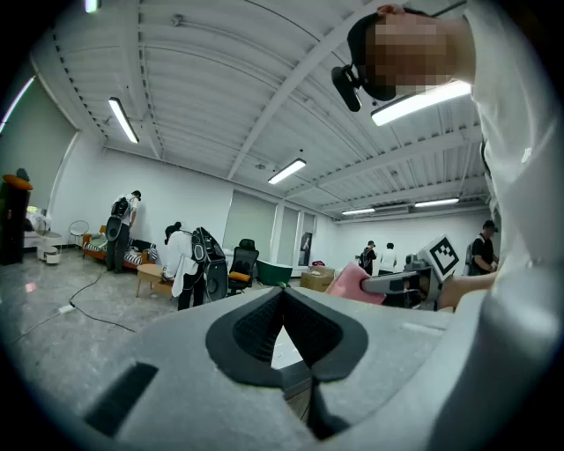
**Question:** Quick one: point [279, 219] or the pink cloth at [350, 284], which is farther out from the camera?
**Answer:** I'd go with point [279, 219].

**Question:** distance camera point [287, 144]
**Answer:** I'd estimate 2.20 meters.

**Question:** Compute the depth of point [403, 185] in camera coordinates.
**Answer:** That's 2.63 meters.

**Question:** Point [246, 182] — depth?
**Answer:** It's about 3.70 meters away.

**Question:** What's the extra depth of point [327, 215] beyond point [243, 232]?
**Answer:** The gap is 1.71 meters.

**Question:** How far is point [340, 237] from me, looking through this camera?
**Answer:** Its depth is about 5.44 meters.

